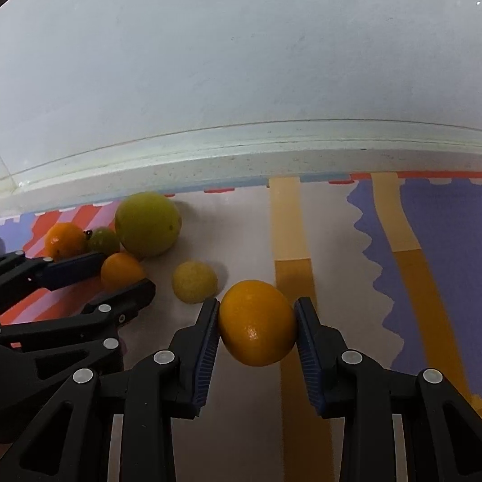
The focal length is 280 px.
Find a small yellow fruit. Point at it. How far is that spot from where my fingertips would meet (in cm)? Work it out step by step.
Where the fingertips would meet: at (258, 307), depth ≈ 12.9 cm
Small yellow fruit: at (194, 281), depth ≈ 16.1 cm
Forward = object depth - fingertip depth = 16.1 - 12.9 = 3.2 cm
Right of the fingertips ≈ -3.8 cm
Down from the fingertips ≈ -0.6 cm
Distance = √(forward² + right² + down²) = √(3.2² + (-3.8)² + (-0.6)²) = 5.0 cm
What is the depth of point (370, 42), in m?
0.155
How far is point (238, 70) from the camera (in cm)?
17.8
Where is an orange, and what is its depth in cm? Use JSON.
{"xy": [256, 317], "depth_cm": 9.6}
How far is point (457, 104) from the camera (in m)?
0.179
